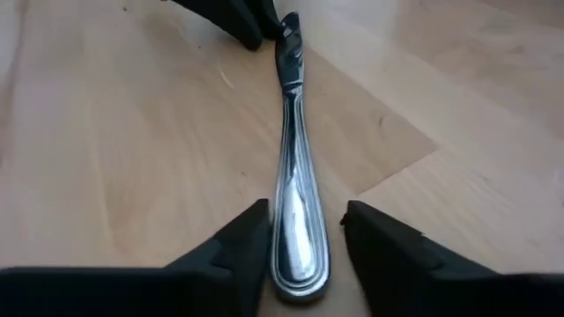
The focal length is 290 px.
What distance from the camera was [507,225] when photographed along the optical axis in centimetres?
8.1

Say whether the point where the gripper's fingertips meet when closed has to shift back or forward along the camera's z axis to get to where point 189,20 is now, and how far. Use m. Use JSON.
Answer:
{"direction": "forward", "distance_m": 0.039}

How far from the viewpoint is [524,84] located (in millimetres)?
114

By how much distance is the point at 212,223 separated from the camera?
80mm

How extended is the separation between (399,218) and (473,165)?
0.034m

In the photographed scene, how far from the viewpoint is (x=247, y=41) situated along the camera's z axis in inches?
5.23

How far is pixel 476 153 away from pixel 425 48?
5.5 centimetres

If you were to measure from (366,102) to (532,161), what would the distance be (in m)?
0.058

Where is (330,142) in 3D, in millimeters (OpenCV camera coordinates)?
(16, -6, 95)

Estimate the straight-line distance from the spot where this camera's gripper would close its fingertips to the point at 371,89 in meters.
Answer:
0.052

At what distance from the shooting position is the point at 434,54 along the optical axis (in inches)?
4.80

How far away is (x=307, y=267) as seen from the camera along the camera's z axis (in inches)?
2.80

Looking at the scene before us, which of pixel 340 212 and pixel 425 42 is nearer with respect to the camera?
pixel 340 212

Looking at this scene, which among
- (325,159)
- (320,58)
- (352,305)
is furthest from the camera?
(320,58)

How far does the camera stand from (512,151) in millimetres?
96

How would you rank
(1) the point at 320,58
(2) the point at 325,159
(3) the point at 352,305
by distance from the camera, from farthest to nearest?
(1) the point at 320,58, (2) the point at 325,159, (3) the point at 352,305

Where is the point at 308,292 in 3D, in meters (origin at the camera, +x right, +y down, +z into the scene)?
(0.006, 0.032, 0.068)

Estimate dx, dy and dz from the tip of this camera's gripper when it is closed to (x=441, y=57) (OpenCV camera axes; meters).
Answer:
(0.057, -0.062, 0.011)

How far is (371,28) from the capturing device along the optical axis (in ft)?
0.439

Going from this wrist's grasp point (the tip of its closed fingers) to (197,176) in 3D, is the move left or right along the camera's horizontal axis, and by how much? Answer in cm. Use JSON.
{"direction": "left", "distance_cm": 3.8}

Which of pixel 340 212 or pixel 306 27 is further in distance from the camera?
pixel 306 27

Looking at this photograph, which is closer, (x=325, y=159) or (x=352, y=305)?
(x=352, y=305)

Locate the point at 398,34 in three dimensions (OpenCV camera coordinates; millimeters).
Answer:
(53, -58, 130)

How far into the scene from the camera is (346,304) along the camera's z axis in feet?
0.226

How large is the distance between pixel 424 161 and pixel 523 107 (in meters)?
0.053

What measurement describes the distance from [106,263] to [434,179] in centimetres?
9.6

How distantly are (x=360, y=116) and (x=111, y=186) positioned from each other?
86mm
